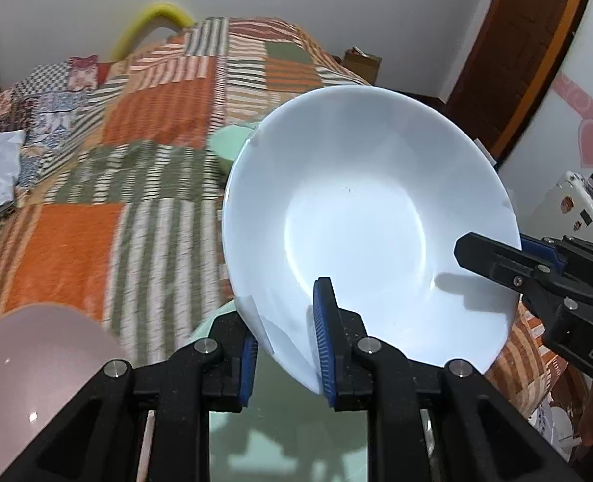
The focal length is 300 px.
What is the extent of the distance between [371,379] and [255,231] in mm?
71

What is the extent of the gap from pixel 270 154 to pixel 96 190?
0.281 metres

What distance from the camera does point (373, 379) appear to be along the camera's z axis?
2.77 inches

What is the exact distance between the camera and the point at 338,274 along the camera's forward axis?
0.147 m

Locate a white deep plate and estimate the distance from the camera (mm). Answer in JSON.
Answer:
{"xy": [367, 214], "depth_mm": 160}

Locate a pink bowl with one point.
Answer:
[39, 380]

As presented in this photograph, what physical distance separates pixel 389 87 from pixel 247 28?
1648 mm

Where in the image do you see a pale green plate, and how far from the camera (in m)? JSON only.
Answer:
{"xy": [289, 444], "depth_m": 0.174}

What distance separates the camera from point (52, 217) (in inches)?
10.04

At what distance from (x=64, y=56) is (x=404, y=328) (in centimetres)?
179.6

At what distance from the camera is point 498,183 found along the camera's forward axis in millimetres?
134

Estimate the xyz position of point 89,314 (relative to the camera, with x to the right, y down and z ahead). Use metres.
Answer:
(-0.176, 0.068, 0.209)

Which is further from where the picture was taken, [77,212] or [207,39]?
[207,39]

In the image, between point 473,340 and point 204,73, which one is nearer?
point 473,340

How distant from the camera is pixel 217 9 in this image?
1143mm

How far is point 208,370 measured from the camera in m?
0.075

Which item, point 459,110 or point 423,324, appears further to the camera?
point 459,110

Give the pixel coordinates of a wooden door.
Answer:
(534, 3)

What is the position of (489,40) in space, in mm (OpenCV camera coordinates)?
(1432, -1404, 1492)

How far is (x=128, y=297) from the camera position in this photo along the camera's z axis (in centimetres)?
22.9

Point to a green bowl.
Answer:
[233,143]

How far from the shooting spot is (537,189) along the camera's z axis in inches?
40.21
